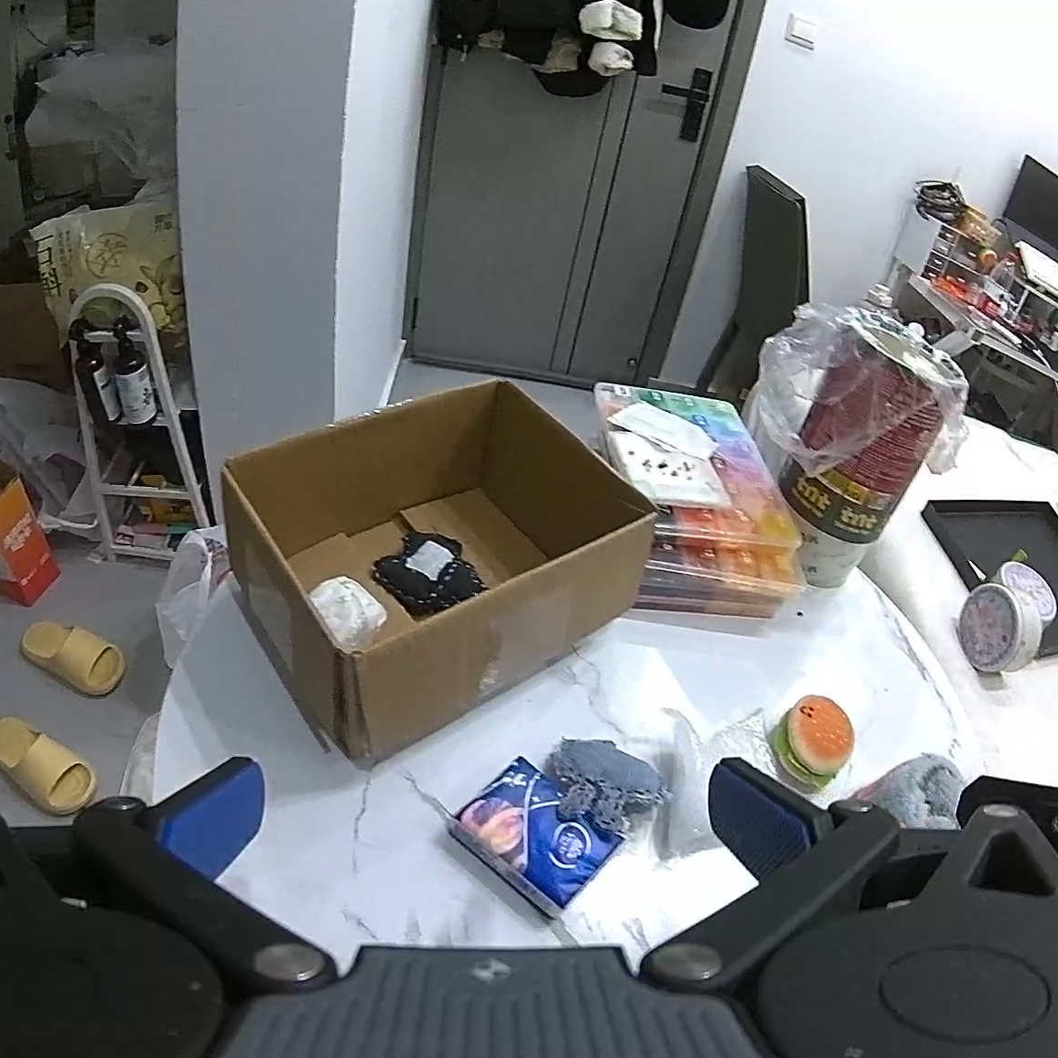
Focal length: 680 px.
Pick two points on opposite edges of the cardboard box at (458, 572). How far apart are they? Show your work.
Real size ≈ 18.5 cm
Edges: (377, 411), (515, 683)
Size in the image = √((515 - 377)² + (683 - 411)²) = 305 px
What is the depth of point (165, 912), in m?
0.065
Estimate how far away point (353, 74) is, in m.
0.698
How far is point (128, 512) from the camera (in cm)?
126.0
